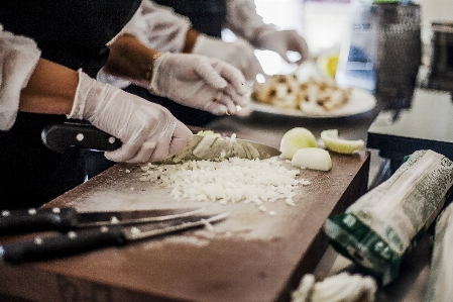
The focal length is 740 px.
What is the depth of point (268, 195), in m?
0.962
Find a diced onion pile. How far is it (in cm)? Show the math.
Location: (227, 180)
Opposite edges: (140, 178), (308, 182)
Span in pixels = sqrt((308 - 140)^2 + (182 - 178)^2) = 168 px
Physical span: about 22.6 cm
Depth = focal length * physical span / span in pixels = 740 * 22.6 / 168 = 99.5 cm
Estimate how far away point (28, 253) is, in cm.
79.6
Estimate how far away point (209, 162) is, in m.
1.074
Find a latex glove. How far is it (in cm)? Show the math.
Location: (129, 121)
Opposite edges: (76, 92), (180, 149)
Span in pixels = sqrt((180 - 76)^2 + (149 - 92)^2) = 119 px
Physical span: about 16.0 cm
Depth = focal length * physical span / span in pixels = 740 * 16.0 / 119 = 99.5 cm
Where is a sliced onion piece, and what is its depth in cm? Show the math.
Location: (340, 142)
Opposite edges: (321, 136), (362, 147)
Span in pixels = sqrt((362 - 321)^2 + (147 - 136)^2) = 42 px
Physical span: about 6.4 cm
Depth = focal length * physical span / span in pixels = 740 * 6.4 / 42 = 112.8 cm
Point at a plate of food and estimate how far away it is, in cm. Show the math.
Location: (309, 98)
Opposite edges: (251, 94), (375, 102)
Span in pixels = sqrt((375 - 251)^2 + (102 - 94)^2) = 124 px
Physical span: about 24.0 cm
Depth = focal length * physical span / span in pixels = 740 * 24.0 / 124 = 143.2 cm
